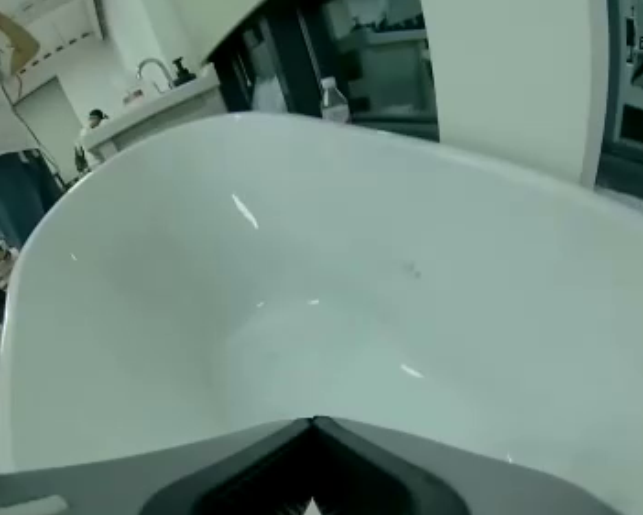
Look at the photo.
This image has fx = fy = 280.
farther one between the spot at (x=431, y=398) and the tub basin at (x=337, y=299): the tub basin at (x=337, y=299)
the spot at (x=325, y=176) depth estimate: 56.8 cm
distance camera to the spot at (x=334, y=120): 64.1 cm
